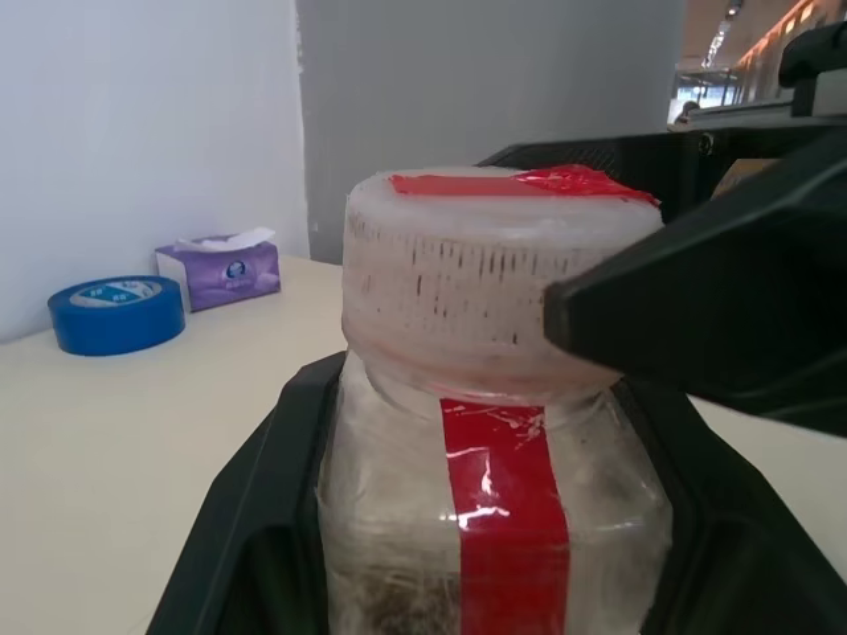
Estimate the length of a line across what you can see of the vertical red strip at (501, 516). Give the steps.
Physical size ~ 1.2 cm
Endpoints: (457, 521), (563, 511)
Size in the image = sqrt((563 - 457)**2 + (521 - 511)**2) = 106 px
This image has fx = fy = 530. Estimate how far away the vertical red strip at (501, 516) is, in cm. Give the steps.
Depth = focal length * physical size / size in the image = 530 * 1.2 / 106 = 6.0 cm
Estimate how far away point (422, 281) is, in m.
0.059
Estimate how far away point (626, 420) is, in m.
0.069
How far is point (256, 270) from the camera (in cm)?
67.7
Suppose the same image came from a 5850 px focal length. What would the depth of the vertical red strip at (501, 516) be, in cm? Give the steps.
Depth = focal length * physical size / size in the image = 5850 * 1.2 / 106 = 66.2 cm
